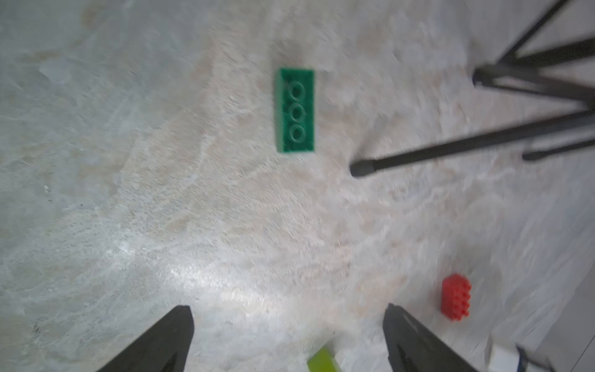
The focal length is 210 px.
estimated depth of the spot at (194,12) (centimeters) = 15
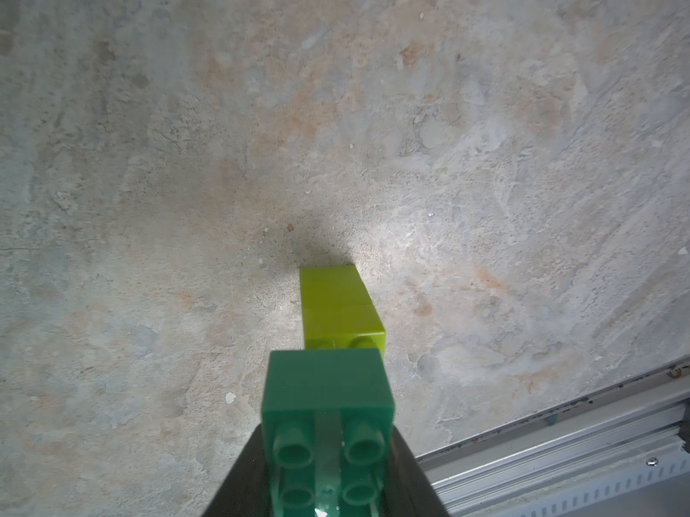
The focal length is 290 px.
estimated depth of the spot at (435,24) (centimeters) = 12
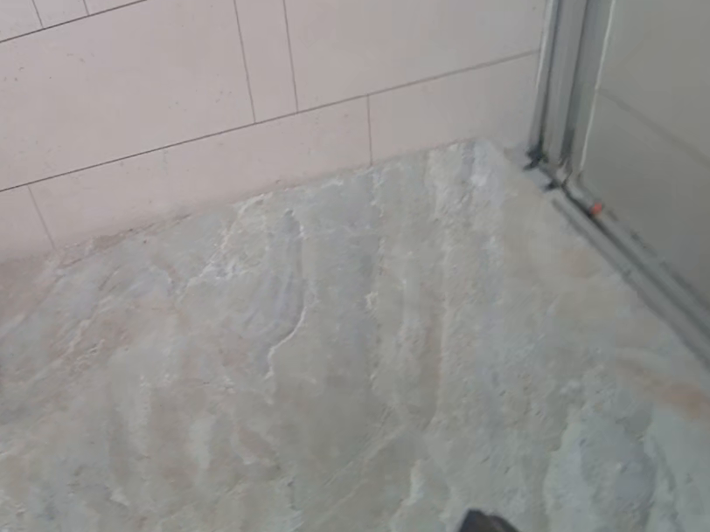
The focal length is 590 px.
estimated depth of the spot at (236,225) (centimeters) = 52
